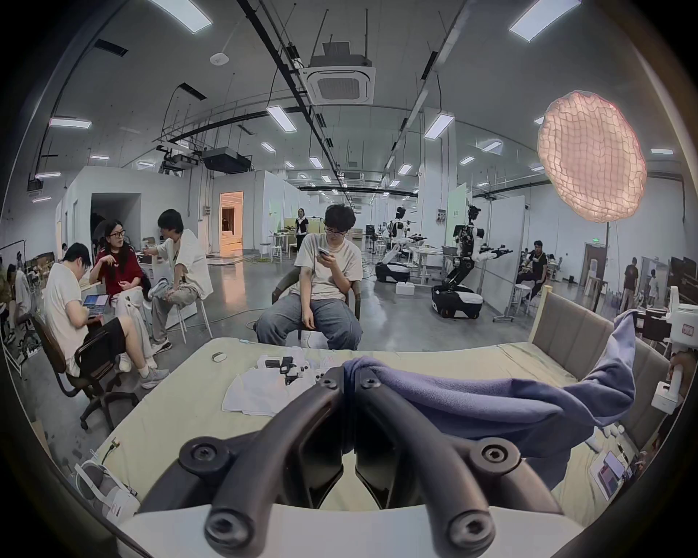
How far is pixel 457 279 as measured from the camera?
2.566 m

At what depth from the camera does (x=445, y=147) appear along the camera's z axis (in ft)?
16.082

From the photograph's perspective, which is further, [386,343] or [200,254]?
[386,343]

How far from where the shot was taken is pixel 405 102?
165.12 inches

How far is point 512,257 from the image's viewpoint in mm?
2299

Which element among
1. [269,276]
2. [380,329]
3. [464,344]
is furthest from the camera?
[269,276]

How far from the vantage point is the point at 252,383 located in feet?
2.106

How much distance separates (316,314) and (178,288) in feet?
3.990

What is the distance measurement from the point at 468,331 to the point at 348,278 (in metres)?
1.702

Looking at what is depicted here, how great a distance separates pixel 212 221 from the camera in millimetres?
6157

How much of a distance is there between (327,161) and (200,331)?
24.863ft

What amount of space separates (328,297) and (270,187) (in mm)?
6565

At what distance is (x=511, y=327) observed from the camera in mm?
2218

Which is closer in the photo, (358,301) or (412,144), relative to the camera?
(358,301)

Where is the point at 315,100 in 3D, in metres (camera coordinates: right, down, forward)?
(-0.565, -2.969, 2.542)

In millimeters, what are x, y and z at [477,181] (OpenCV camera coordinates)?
(4845, -3725, 6235)

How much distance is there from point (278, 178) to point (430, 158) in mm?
5300

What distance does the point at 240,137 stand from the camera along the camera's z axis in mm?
5117

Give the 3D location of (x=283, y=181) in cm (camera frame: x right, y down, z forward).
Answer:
(-250.9, -376.6, 705.1)

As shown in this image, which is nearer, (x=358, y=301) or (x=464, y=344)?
(x=358, y=301)

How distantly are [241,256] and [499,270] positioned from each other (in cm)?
693.2

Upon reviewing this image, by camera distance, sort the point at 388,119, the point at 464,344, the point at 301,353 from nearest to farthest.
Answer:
the point at 301,353
the point at 464,344
the point at 388,119

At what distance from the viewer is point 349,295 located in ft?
5.009
